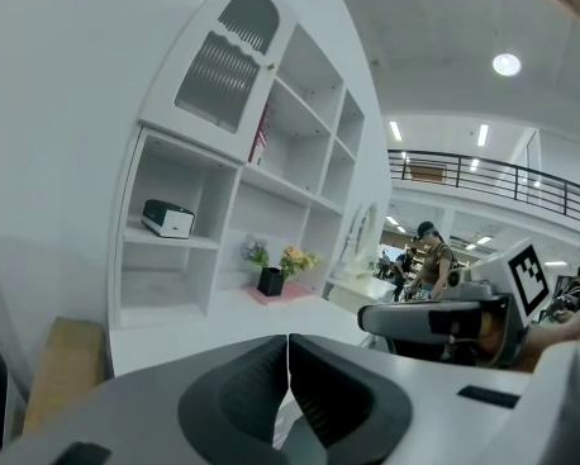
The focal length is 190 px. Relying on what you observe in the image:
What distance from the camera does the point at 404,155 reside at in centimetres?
431.3

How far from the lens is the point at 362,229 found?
197.6 centimetres

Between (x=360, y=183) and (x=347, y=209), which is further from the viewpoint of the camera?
(x=360, y=183)

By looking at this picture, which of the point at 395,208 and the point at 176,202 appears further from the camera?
the point at 395,208

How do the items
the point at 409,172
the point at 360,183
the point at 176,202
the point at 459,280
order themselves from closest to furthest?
the point at 459,280, the point at 176,202, the point at 360,183, the point at 409,172

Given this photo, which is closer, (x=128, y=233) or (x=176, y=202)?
(x=128, y=233)

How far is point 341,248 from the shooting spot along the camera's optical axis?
67.53 inches

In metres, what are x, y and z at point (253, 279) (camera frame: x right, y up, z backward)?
(-0.192, -0.248, -0.977)

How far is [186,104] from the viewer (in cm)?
38.0

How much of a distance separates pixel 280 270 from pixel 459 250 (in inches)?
188.82

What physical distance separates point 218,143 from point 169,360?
0.548m

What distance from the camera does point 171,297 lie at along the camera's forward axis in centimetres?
59.0

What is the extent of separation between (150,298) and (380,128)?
2.456 m

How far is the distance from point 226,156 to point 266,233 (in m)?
0.556

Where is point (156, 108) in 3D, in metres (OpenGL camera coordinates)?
(-0.291, 0.279, -0.332)

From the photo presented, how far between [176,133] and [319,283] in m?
1.012

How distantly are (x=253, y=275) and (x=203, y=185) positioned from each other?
1.700 ft

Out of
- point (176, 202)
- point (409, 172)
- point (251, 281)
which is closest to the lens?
point (176, 202)

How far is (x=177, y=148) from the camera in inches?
17.28

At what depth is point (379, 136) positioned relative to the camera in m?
1.897

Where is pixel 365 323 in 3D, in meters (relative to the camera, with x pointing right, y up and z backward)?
(0.064, -0.077, -0.144)

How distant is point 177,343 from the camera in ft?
1.314

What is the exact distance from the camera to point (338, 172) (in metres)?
1.106
